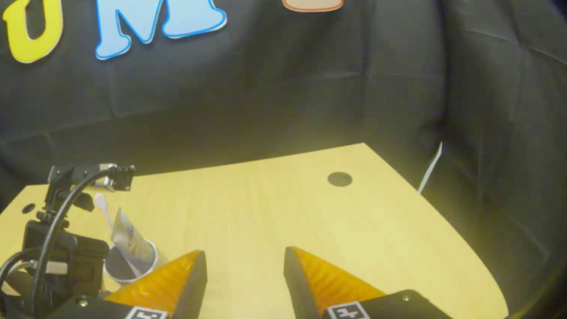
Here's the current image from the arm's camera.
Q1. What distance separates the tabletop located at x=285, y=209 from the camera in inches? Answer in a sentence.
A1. The z-distance from the camera to the tabletop located at x=285, y=209 is 15.0 inches.

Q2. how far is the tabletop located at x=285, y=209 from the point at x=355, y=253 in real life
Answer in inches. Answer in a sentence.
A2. The actual distance between the point at x=355, y=253 and the tabletop located at x=285, y=209 is close to 5.5 inches.

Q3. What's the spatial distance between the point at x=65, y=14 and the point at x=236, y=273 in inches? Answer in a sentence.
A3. The estimated distance from the point at x=236, y=273 to the point at x=65, y=14 is 29.9 inches.

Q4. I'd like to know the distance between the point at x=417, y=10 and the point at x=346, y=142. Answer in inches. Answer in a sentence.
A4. The 3D distance between the point at x=417, y=10 and the point at x=346, y=142 comes to 18.9 inches.

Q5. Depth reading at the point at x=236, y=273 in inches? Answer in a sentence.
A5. The point at x=236, y=273 is at a depth of 10.4 inches.

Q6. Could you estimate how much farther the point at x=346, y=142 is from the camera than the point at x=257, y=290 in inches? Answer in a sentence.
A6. In this image, the point at x=346, y=142 is behind the point at x=257, y=290 by roughly 15.0 inches.

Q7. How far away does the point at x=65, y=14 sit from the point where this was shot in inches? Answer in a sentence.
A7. The point at x=65, y=14 lies at roughly 11.8 inches from the camera.

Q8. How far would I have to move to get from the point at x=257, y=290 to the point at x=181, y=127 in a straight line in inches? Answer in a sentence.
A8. The actual distance between the point at x=257, y=290 and the point at x=181, y=127 is close to 17.2 inches.

